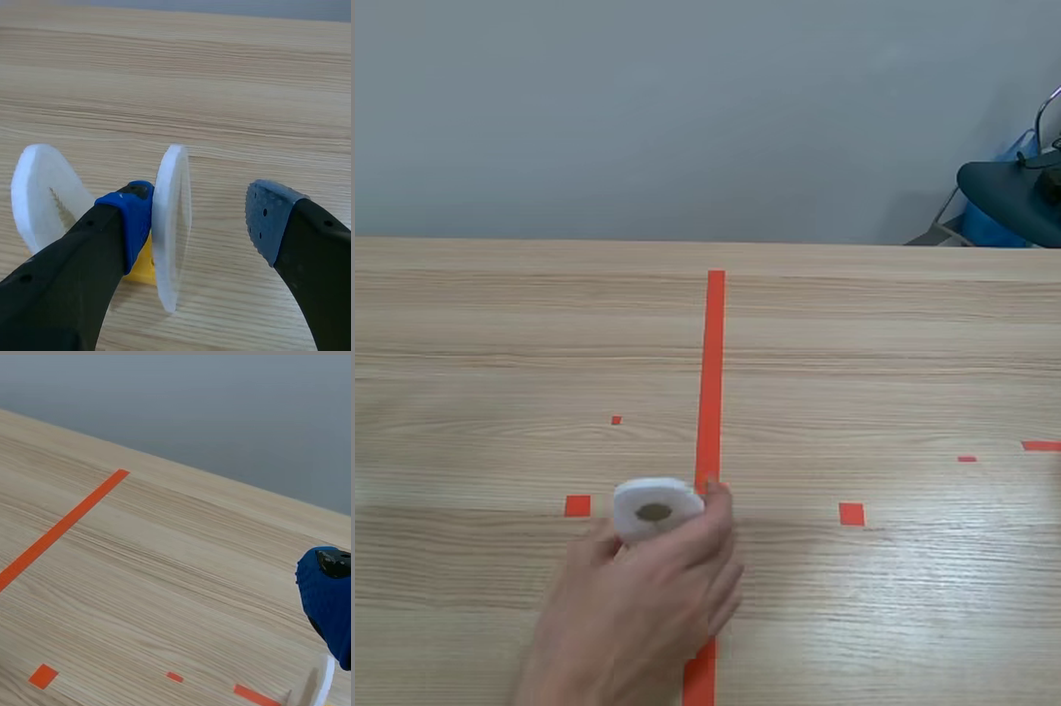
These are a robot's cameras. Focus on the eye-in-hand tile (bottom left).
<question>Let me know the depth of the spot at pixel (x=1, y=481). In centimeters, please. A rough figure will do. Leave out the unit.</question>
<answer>56</answer>
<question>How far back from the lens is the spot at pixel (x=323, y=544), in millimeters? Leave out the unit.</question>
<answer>491</answer>
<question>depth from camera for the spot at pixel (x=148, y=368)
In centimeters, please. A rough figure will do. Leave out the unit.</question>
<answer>95</answer>
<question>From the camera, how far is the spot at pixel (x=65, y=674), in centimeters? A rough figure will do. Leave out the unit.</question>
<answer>34</answer>
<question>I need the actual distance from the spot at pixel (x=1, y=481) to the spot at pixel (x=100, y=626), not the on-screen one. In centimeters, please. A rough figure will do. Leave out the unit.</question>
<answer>30</answer>
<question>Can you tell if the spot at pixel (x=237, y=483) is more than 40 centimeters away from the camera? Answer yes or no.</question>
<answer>Yes</answer>
